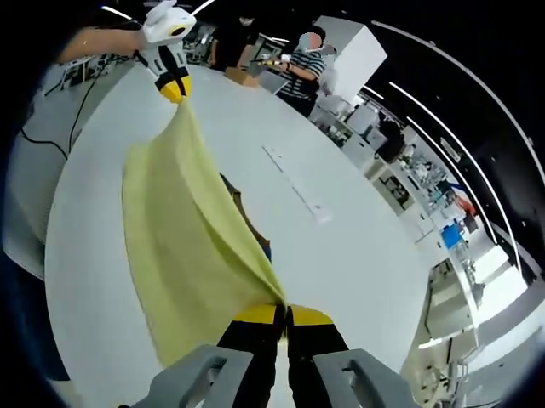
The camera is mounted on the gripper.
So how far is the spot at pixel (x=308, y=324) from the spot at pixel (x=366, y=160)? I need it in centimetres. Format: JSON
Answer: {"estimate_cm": 228.3}
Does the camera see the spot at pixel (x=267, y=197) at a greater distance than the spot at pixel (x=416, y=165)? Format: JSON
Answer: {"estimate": false}
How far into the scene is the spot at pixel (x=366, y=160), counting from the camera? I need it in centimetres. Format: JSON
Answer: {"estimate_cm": 195.2}
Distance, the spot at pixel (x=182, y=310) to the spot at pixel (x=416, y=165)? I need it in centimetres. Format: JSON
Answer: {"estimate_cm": 570.7}
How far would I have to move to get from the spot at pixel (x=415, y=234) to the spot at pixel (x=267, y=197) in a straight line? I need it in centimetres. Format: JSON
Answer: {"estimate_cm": 206.6}
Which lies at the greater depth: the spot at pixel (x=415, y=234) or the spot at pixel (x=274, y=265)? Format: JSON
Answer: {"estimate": "spot at pixel (x=415, y=234)"}
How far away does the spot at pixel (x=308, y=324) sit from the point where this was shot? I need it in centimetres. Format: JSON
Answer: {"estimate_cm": 8.2}
